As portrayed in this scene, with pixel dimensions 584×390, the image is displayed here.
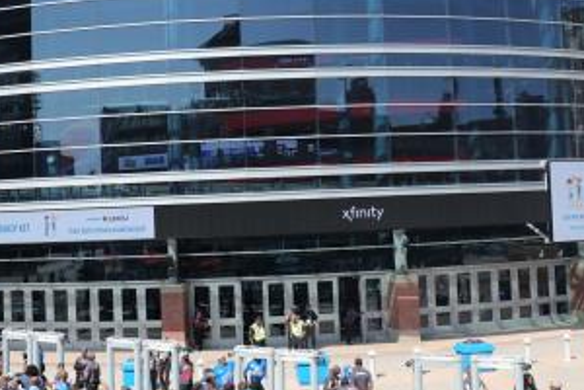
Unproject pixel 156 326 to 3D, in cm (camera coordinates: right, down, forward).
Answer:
(-536, 519, 3535)

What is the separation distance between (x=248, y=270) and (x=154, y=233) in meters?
4.20

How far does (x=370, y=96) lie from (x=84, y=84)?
11.2m

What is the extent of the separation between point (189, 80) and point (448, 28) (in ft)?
35.4

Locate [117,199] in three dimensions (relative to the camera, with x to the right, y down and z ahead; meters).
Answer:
(-6.71, 0.18, 34.17)

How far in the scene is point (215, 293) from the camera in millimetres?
34989

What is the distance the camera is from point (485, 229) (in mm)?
37672

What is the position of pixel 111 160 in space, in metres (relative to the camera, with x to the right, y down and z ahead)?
(-6.98, -1.32, 34.36)

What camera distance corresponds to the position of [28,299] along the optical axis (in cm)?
3634

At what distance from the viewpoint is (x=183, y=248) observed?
3554 cm

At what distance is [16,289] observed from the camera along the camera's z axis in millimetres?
36463

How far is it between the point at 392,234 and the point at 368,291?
8.06ft

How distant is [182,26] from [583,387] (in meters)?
19.2

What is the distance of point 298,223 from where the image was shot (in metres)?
33.8

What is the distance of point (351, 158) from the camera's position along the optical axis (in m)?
34.6

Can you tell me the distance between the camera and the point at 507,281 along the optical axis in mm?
38028

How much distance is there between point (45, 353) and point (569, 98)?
80.1ft

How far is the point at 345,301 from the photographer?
3576 centimetres
